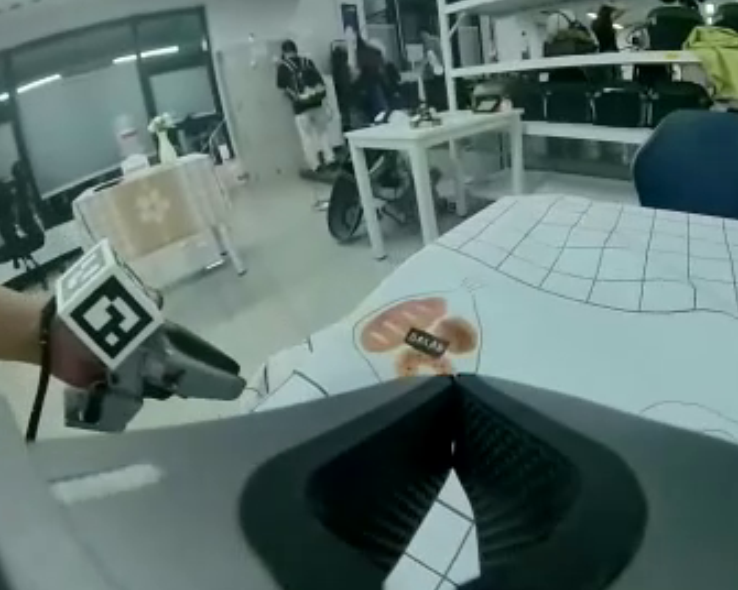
farther object (pixel (609, 113) | pixel (357, 23)): pixel (357, 23)
d(pixel (404, 256), pixel (470, 146)) (feet): 4.3
direct distance pixel (357, 60)–pixel (523, 91) (feet): 12.2
pixel (219, 311) z distance from camera (feet): 6.3
camera-to-pixel (523, 91) distance (feet): 5.2
farther from viewpoint pixel (357, 60) vs pixel (404, 256): pixel (357, 60)
pixel (470, 146) camera depth (feet): 8.3
